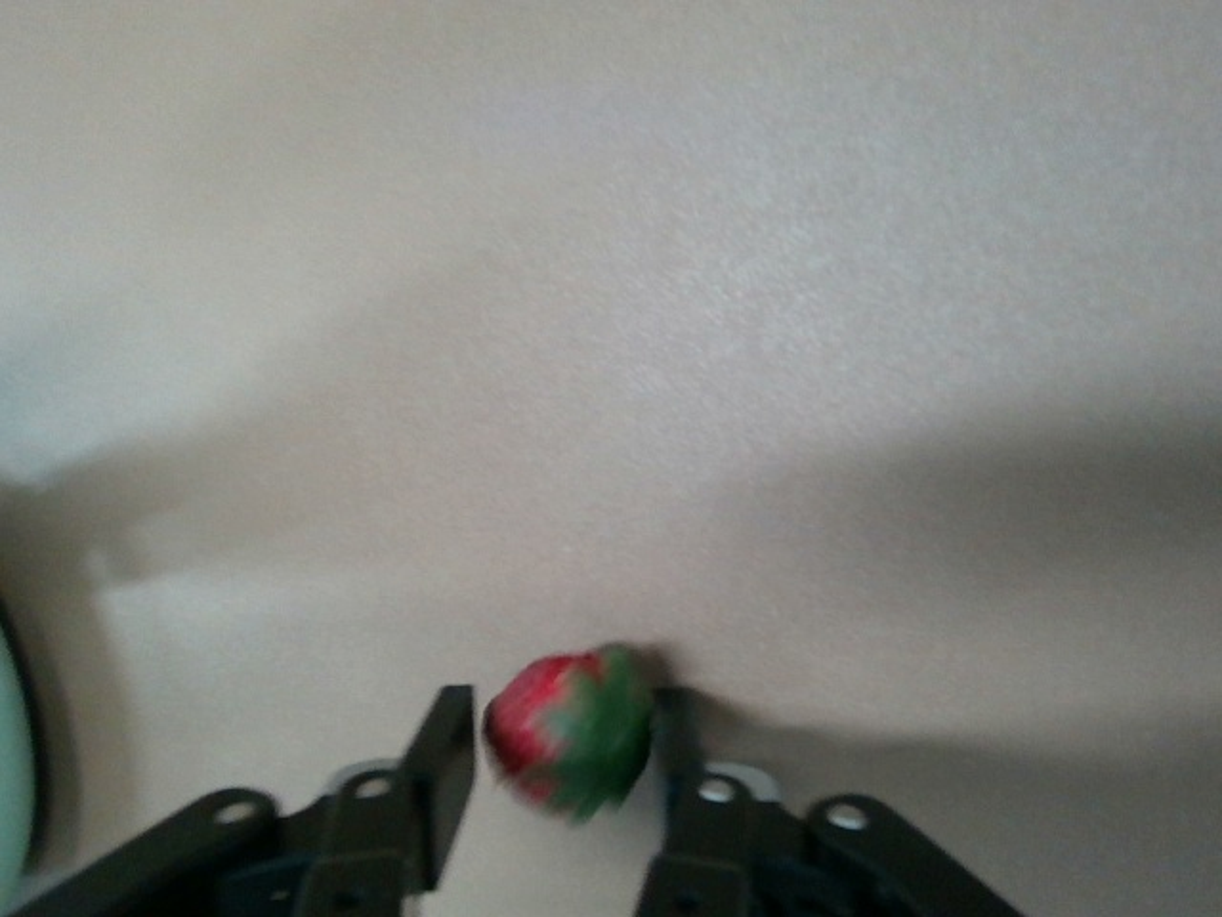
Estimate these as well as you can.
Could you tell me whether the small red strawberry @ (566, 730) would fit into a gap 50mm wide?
Yes

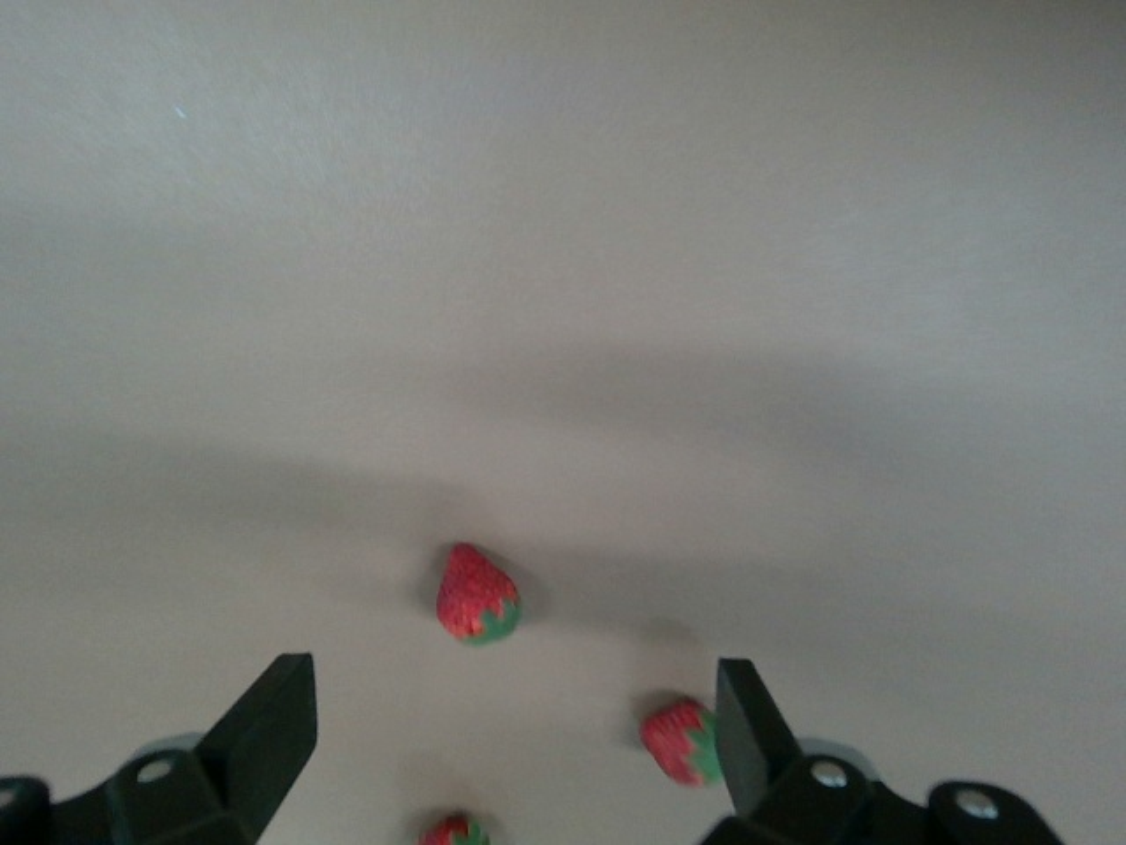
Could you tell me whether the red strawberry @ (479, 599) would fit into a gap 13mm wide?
No

